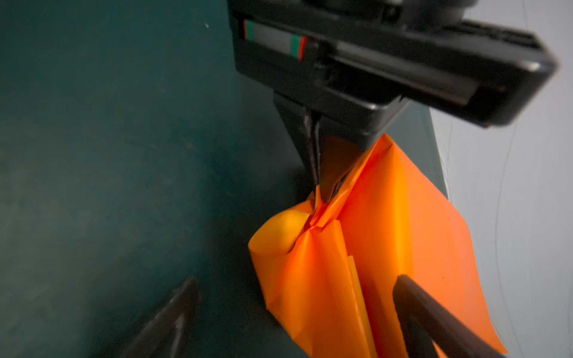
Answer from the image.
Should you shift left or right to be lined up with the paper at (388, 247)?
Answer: Right
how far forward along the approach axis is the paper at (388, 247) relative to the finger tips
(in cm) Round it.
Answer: 2 cm
